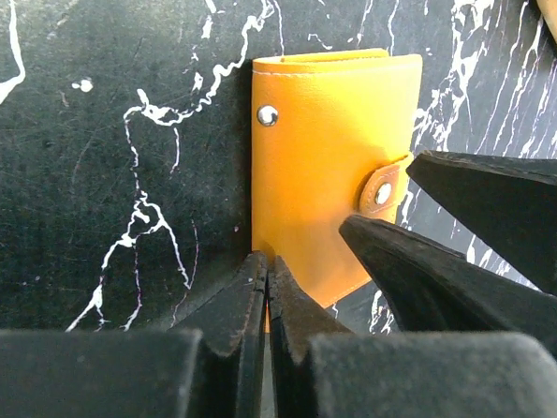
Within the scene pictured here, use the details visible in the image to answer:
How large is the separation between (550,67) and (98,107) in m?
0.351

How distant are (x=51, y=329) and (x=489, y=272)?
12.0 centimetres

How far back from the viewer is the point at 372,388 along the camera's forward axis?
3.1 centimetres

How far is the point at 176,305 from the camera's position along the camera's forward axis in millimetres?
140

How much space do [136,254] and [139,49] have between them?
0.059m

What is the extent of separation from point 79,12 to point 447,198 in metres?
0.132

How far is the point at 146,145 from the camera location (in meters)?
0.114

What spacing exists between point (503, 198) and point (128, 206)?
11.9 cm

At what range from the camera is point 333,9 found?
0.145 metres

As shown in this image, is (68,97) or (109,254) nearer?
(68,97)

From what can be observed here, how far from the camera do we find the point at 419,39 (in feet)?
0.615

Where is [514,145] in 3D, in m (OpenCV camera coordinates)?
(0.188, -0.050, 0.323)

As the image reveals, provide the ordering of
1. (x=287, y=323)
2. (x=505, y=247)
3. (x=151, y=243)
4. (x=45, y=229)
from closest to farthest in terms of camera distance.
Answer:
(x=287, y=323) → (x=45, y=229) → (x=151, y=243) → (x=505, y=247)

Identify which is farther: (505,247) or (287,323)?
(505,247)

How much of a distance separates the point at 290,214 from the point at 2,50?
0.093 meters

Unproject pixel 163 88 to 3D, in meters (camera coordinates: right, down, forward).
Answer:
(-0.032, -0.033, 0.112)

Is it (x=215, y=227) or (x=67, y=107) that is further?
(x=215, y=227)

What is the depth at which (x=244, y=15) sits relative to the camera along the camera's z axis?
0.398 feet

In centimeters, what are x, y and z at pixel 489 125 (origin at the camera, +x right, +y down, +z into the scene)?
(14.3, -5.7, 27.6)

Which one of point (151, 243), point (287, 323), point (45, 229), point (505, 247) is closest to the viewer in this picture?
point (287, 323)

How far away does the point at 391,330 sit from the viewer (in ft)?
0.919

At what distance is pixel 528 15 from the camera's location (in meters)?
0.260

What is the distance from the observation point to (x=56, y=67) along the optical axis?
0.092m
